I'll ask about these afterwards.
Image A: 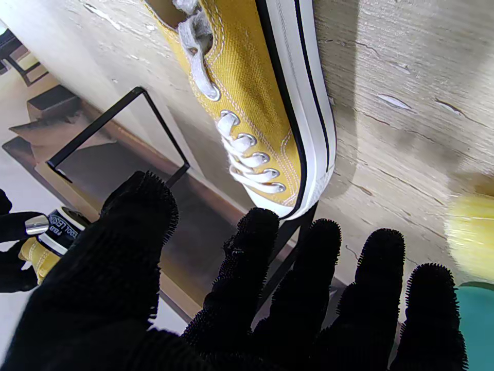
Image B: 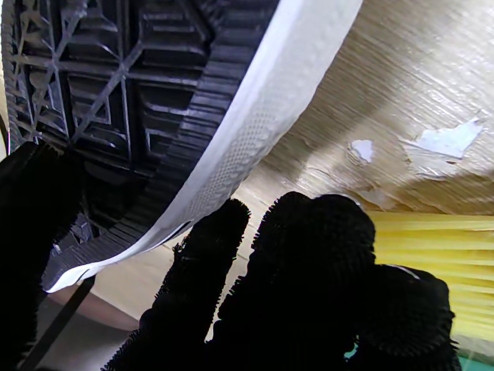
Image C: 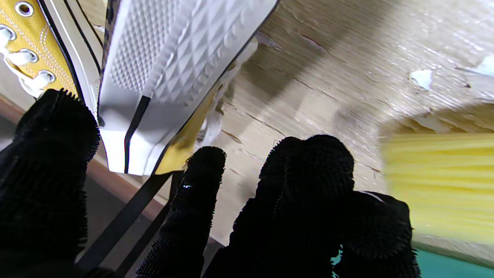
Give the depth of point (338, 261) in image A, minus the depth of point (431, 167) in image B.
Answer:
10.8 inches
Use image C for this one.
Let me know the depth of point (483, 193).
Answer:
approx. 4.8 inches
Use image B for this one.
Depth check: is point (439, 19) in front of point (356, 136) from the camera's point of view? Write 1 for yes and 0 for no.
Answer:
1
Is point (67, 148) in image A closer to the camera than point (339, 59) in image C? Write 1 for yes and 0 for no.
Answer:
0
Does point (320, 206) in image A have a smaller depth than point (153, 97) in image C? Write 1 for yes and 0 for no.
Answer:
0
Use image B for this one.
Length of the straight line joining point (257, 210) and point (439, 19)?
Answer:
approx. 4.1 inches
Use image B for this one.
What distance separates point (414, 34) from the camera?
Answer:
approx. 3.7 inches
